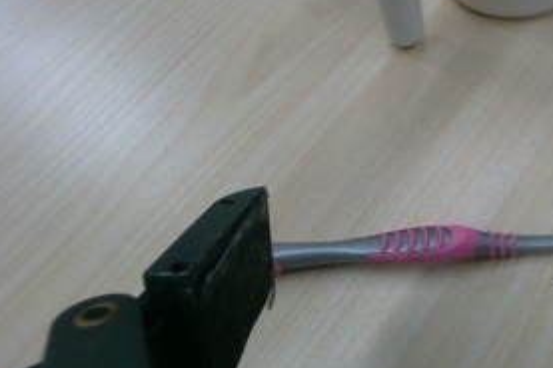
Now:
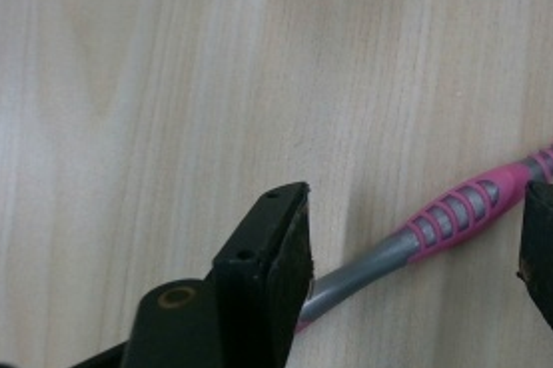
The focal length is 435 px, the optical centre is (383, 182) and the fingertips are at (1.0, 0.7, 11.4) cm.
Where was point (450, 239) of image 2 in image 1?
[404, 255]
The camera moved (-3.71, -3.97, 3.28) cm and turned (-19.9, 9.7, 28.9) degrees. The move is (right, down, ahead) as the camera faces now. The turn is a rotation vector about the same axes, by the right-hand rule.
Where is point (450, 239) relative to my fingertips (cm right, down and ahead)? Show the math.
In image 1: (404, 255)
Lens distortion: small
With the camera's turn undone = (404, 255) rotated by (19.9, -9.7, -28.9) degrees = (327, 108)
Parallax in y = 108 - 239 = -131 px
Pixels from centre = 108 - 182 = -74 px
Depth = (focal length * move down - pixels from centre * move ahead) / parallax = (435 * (-3.97) - (-74) * 3.28) / (-131) = (-1726.95 - (-242.72)) / (-131) = -1484.23 / (-131) = 11.3 cm
Right of the camera = (x - centre x) * depth / focal length = (450 - 383) * 11.3 / 435 = 1.7 cm
Down from the camera = (y - centre y) * depth / focal length = (239 - 182) * 11.3 / 435 = 1.5 cm
From the fingertips = (right, down, depth) - fingertips = (1.7, 1.5, 11.3) - (1.0, 0.7, 11.4) = (0.7, 0.8, -0.1) cm
If I closed now, would that point be between the fingertips? yes
